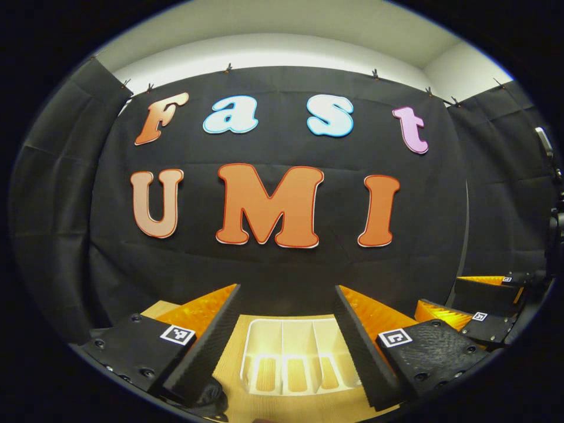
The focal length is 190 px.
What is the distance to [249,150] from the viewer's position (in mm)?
540

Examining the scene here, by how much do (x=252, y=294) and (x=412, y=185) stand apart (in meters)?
0.70

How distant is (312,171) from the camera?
538mm

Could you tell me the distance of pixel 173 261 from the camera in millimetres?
595

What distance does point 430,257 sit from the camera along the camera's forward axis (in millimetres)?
523

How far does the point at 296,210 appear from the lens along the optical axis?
0.54 metres

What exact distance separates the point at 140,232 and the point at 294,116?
0.74 metres

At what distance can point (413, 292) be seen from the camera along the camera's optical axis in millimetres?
558

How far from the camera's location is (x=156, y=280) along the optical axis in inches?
23.79

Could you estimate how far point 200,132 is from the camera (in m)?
0.55

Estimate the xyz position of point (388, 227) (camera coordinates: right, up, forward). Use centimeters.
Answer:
(35.2, -5.9, 54.8)

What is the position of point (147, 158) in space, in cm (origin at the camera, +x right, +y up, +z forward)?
(-51.2, 23.1, 55.3)

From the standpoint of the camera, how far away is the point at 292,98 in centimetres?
54.0

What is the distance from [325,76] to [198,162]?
0.61 metres

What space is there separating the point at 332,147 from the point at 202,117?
0.47 metres

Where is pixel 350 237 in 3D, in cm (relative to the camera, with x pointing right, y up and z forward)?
(21.5, -9.1, 55.8)

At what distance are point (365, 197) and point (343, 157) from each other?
158mm

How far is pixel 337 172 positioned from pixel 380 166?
15.5 centimetres
